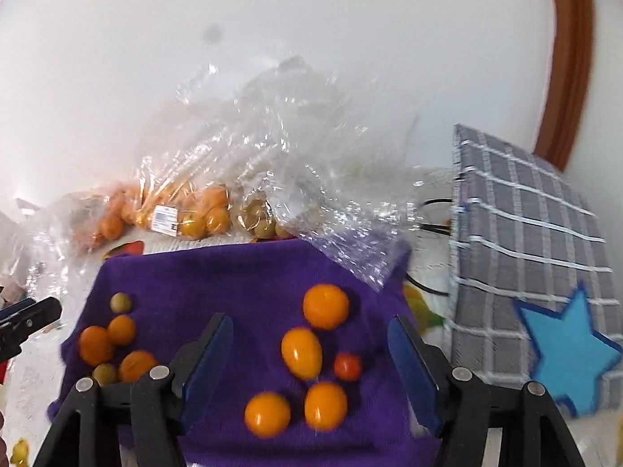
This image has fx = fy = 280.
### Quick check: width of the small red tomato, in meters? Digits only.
0.022

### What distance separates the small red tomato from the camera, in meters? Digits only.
0.196

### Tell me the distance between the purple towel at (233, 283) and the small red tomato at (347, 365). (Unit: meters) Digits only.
0.145

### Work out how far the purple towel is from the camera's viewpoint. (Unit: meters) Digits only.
0.277

